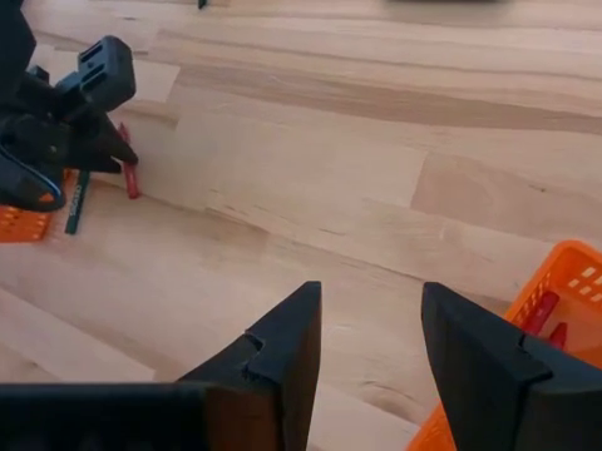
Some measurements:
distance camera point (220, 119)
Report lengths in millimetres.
roughly 386 mm
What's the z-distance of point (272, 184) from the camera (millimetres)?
roughly 345 mm
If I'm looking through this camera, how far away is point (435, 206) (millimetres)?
roughly 284 mm
